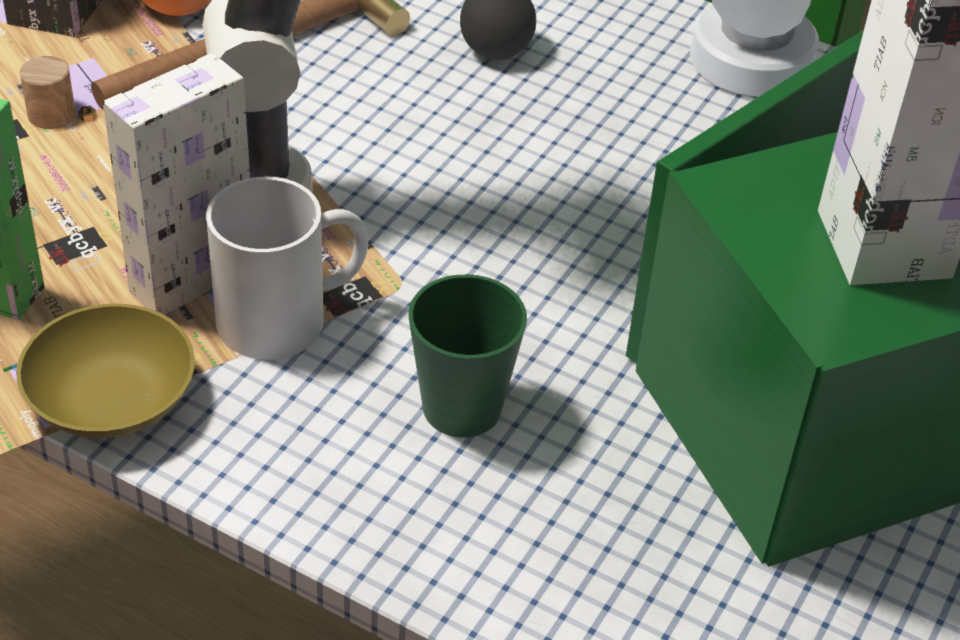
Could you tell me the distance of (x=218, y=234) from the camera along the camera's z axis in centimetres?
112.7

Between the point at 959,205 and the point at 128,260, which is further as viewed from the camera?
the point at 128,260

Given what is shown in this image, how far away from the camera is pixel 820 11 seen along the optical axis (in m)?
2.423

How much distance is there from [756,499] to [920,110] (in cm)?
28.6

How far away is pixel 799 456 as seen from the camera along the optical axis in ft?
3.297

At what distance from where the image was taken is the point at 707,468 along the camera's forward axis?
1.127 metres

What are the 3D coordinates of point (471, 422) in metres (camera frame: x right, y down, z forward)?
(-0.006, 0.070, 1.135)

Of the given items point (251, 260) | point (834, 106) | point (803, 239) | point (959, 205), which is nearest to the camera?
point (959, 205)

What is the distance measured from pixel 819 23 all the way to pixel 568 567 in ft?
5.082

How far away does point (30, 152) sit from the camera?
133.9 centimetres

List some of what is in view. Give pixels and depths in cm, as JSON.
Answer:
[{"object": "cup", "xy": [465, 329], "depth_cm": 115.6}, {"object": "nut", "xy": [87, 113], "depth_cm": 137.6}]

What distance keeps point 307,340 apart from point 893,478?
0.419 m

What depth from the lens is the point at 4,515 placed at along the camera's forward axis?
2.091 m

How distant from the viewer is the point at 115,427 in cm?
109.5

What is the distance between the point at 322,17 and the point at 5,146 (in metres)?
0.418

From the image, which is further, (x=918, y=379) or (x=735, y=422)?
(x=735, y=422)

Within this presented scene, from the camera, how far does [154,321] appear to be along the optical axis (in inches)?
46.16

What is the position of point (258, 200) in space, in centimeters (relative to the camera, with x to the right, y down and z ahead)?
(-15.7, -8.5, 118.2)
